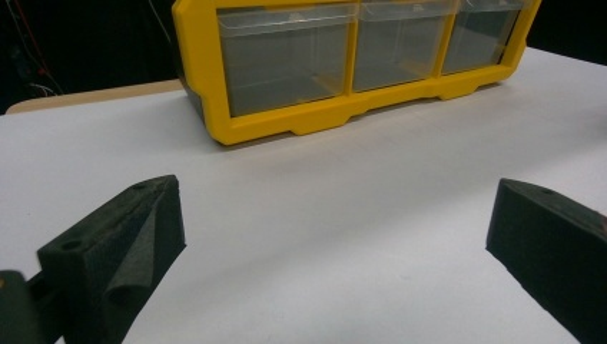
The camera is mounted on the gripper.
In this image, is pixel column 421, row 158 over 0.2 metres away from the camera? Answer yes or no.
Yes.
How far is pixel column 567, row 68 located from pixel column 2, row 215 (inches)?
27.1 inches.
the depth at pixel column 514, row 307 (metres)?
0.153 metres.
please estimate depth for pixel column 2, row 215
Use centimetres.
20.0 centimetres.
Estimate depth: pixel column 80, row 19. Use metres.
1.058 metres.
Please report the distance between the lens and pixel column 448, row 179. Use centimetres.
24.1 centimetres.
